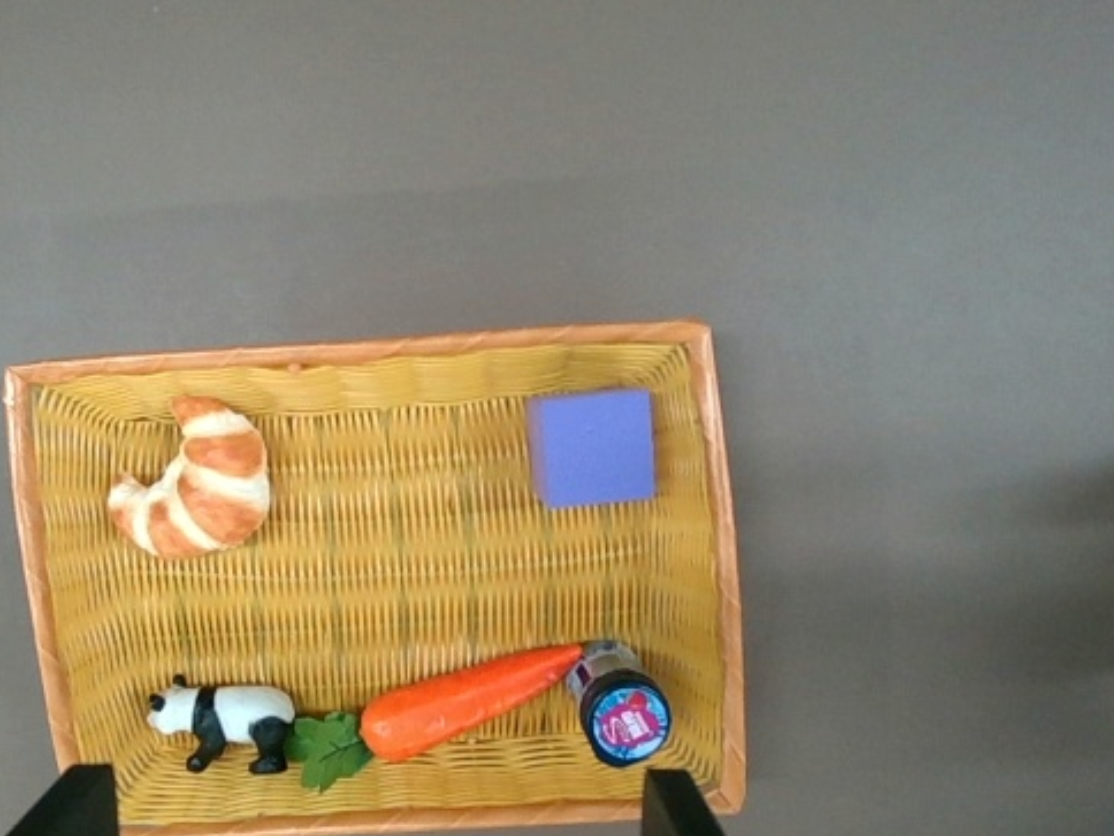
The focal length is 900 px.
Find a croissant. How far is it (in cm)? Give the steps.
Position in the image: (192, 482)
Edge pixels: (151, 553), (249, 422)
Apparent span = √((249 − 151)² + (553 − 422)²) = 164 px
Actual span ≈ 9.6 cm
Depth = focal length × actual span / apparent span = 900 × 9.6 / 164 = 52.7 cm
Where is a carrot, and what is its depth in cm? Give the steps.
Position in the image: (463, 698)
Edge pixels: (363, 737), (572, 667)
Apparent span = √((572 − 363)² + (737 − 667)²) = 220 px
Actual span ≈ 13.3 cm
Depth = focal length × actual span / apparent span = 900 × 13.3 / 220 = 54.4 cm
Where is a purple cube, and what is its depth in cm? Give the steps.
Position in the image: (592, 447)
Edge pixels: (588, 391), (599, 506)
Apparent span = √((599 − 588)² + (506 − 391)²) = 116 px
Actual span ≈ 6.3 cm
Depth = focal length × actual span / apparent span = 900 × 6.3 / 116 = 48.9 cm
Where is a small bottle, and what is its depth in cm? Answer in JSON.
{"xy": [627, 719], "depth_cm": 48.0}
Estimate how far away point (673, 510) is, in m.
0.531
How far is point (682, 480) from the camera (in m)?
0.519
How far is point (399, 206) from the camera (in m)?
0.544
